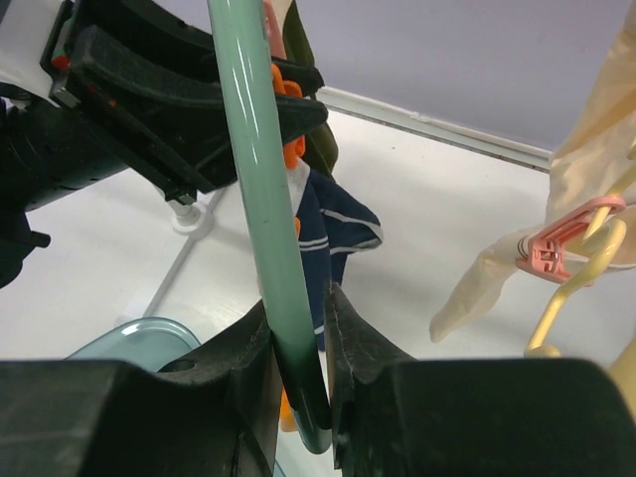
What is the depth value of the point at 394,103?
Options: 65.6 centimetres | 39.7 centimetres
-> 65.6 centimetres
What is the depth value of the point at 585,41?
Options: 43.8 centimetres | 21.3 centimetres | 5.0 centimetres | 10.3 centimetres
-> 43.8 centimetres
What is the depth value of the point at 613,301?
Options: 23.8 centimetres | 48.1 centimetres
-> 48.1 centimetres
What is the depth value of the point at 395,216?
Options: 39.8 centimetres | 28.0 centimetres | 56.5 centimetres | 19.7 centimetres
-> 56.5 centimetres
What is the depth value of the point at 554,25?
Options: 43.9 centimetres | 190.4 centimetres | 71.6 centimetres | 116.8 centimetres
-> 43.9 centimetres
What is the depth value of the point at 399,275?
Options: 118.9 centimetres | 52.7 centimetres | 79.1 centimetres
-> 52.7 centimetres
